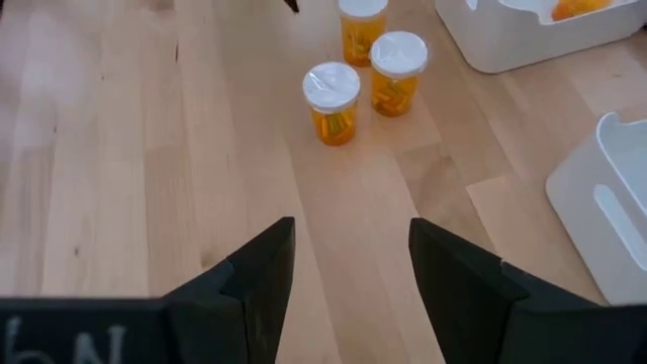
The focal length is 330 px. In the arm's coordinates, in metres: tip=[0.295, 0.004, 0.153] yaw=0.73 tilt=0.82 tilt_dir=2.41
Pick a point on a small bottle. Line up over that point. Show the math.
Small bottle: pixel (331, 81)
Going straight down, the gripper lands at: (362, 297)
Error right in the image ≈ -0.017 m
Error up in the image ≈ 0.152 m
Image right, in the arm's axes = (cos(yaw), sin(yaw)) = (cos(0.73), sin(0.73)) = (0.745, 0.667)
Image up, in the arm's axes = (-sin(yaw), cos(yaw)) = (-0.667, 0.745)
Move = error right × image right + error up × image up = -0.017 × (0.745, 0.667) + 0.152 × (-0.667, 0.745) = (-0.114, 0.102) m
New position = tip + move = (0.295, 0.004) + (-0.114, 0.102) = (0.181, 0.106) m
Distance to move = √((-0.114)² + 0.102²) = 0.153 m
Lined up before moving (within 0.02 m)? 0.153 ≥ 0.02, so no
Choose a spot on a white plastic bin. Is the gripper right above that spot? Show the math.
White plastic bin: pixel (596, 185)
Going straight down, the gripper lands at: (362, 297)
Error right in the image ≈ 0.159 m
Error up in the image ≈ 0.064 m
Image right, in the arm's axes = (cos(yaw), sin(yaw)) = (cos(0.73), sin(0.73)) = (0.745, 0.667)
Image up, in the arm's axes = (-sin(yaw), cos(yaw)) = (-0.667, 0.745)
Move = error right × image right + error up × image up = 0.159 × (0.745, 0.667) + 0.064 × (-0.667, 0.745) = (0.076, 0.154) m
New position = tip + move = (0.295, 0.004) + (0.076, 0.154) = (0.371, 0.158) m
Distance to move = √(0.076² + 0.154²) = 0.172 m
Lined up (within 0.02 m)? 0.172 ≥ 0.02, so no
